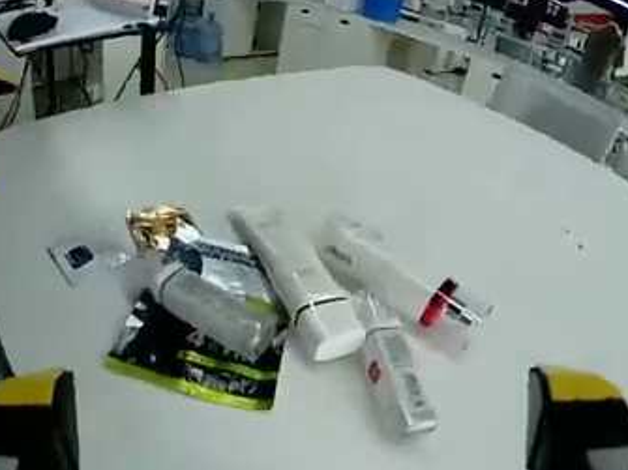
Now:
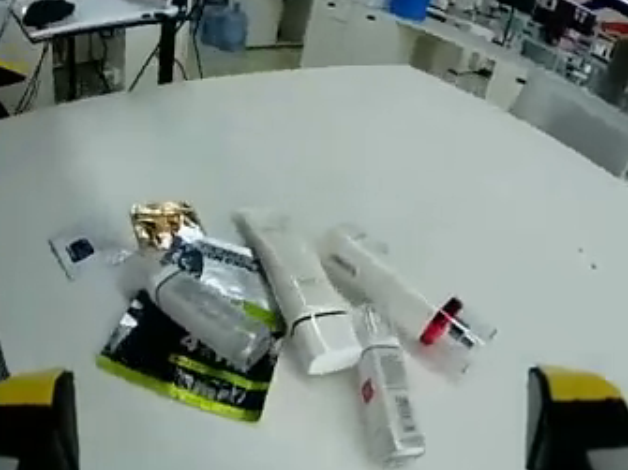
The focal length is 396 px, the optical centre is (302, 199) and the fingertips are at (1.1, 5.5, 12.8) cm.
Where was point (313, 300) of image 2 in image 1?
[312, 289]
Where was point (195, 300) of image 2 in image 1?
[200, 294]
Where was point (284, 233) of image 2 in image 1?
[279, 227]
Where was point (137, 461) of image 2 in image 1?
[150, 458]
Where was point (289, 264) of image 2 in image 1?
[287, 257]
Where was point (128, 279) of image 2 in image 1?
[130, 281]
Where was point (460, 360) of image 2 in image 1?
[459, 338]
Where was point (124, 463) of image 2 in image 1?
[137, 460]
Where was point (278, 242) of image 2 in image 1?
[274, 237]
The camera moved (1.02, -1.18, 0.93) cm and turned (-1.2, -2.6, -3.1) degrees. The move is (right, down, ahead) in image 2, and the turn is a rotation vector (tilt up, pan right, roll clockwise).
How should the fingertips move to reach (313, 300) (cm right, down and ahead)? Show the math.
Same point in image 1: (312, 289)
Lens distortion: small
Corrected for the turn = (312, 289) rotated by (1.2, 2.6, 3.1) degrees = (325, 281)
Disparity in y = 281 - 300 = -19 px
Pixels from centre = 281 - 199 = 82 px
Depth = (focal length × move down - pixels from centre × move ahead) / disparity = (396 × (-1.18) - 82 × 0.93) / (-19) = (-467.28 - 76.26) / (-19) = -543.54 / (-19) = 28.6 cm
Right of the camera = (x - centre x) × depth / focal length = (313 - 302) × 28.6 / 396 = 0.8 cm
Down from the camera = (y - centre y) × depth / focal length = (300 - 199) × 28.6 / 396 = 7.3 cm
From the fingertips = (right, down, depth) - fingertips = (0.8, 7.3, 28.6) - (1.1, 5.5, 12.8) = (-0.3, 1.8, 15.8) cm
Would closing now pinch that exact spot? no
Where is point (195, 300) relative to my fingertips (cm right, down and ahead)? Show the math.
Same point in image 1: (200, 294)
Lens distortion: small
Corrected for the turn = (200, 294) rotated by (1.2, 2.6, 3.1) degrees = (215, 279)
Disparity in y = 279 - 300 = -21 px
Pixels from centre = 279 - 199 = 80 px
Depth = (focal length × move down - pixels from centre × move ahead) / disparity = (396 × (-1.18) - 80 × 0.93) / (-21) = (-467.28 - 74.4) / (-21) = -541.68 / (-21) = 25.8 cm
Right of the camera ≈ -7.3 cm
Down from the camera ≈ 6.9 cm
From the fingertips = (right, down, depth) - fingertips = (-7.3, 6.9, 25.8) - (1.1, 5.5, 12.8) = (-8.4, 1.4, 13.0) cm
Would closing now pinch that exact spot? no
